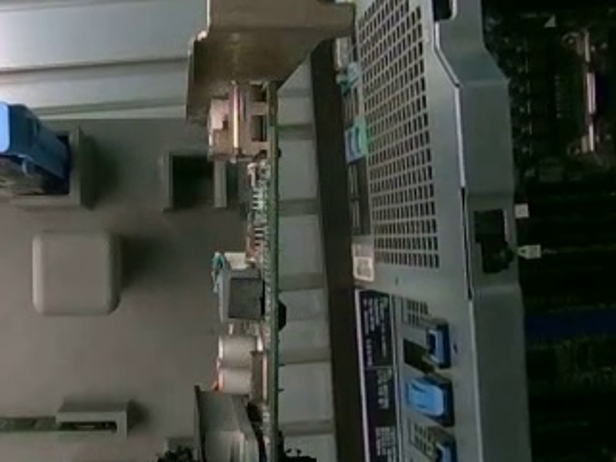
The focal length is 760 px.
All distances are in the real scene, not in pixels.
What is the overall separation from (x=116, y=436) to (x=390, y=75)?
21.2cm

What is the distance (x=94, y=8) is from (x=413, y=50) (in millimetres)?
194

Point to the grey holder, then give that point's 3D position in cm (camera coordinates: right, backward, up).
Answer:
[81, 374], at (-11.9, -38.3, -7.6)

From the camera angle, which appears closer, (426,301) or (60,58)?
(426,301)

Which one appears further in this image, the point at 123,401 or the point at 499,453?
the point at 123,401

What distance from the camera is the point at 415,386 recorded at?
0.285m

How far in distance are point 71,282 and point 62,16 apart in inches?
7.88

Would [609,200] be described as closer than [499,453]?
No

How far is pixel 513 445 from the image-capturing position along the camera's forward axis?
24.8cm

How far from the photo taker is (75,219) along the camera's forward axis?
15.13 inches

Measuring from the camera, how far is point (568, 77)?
41.1 cm

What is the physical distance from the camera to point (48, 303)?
0.810 ft

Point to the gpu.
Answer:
(256, 278)

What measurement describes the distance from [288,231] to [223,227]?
35 millimetres

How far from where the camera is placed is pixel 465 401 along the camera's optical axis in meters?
0.256

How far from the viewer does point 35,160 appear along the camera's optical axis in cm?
26.2

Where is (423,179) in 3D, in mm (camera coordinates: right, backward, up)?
(41, -283, 18)

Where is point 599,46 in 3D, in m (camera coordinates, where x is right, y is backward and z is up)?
(0.146, -0.413, 0.093)

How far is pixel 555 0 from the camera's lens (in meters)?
0.410
